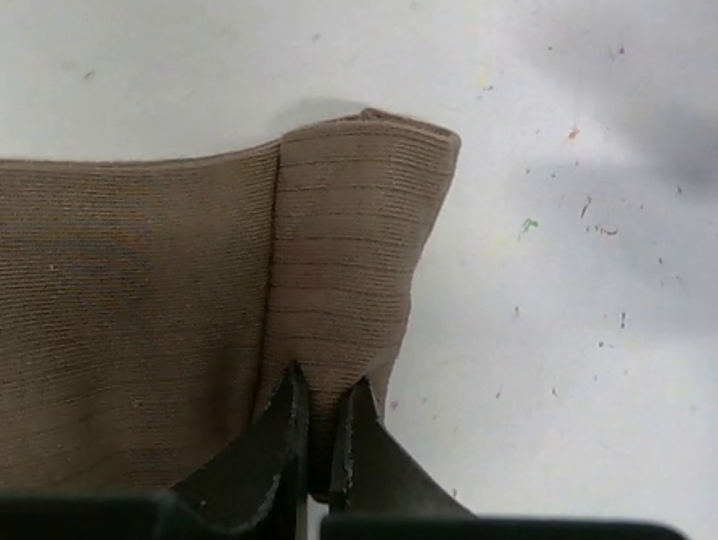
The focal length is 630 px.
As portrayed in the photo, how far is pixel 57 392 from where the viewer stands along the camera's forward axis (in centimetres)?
13.8

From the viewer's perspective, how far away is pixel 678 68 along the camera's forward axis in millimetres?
263

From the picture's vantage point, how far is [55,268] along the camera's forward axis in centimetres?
13.7

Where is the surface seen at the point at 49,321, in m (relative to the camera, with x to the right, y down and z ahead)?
(-0.068, 0.011, 0.137)

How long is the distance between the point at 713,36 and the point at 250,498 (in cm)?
29.0

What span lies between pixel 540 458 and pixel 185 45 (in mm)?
182

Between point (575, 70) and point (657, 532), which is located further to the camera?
point (575, 70)

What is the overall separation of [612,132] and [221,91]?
0.508 feet

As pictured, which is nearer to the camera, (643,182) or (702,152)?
(643,182)

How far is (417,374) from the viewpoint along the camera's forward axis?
7.73 inches

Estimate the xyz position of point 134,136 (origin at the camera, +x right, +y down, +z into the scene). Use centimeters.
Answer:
(-5.2, -3.1, 14.7)

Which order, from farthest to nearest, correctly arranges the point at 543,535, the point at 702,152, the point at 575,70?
the point at 702,152
the point at 575,70
the point at 543,535

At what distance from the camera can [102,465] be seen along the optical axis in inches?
5.69

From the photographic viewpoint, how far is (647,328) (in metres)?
0.26

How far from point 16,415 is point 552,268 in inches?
6.89

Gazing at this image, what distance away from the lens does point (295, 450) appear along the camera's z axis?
3.77 inches

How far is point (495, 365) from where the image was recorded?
8.46 inches

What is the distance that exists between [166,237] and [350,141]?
4.8 cm

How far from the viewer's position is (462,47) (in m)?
0.20

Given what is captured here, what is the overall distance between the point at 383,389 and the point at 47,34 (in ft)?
0.35

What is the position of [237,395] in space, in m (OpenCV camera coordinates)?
(-0.031, 0.032, 0.158)

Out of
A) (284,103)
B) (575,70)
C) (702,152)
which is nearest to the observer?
(284,103)

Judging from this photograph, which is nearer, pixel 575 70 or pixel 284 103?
pixel 284 103
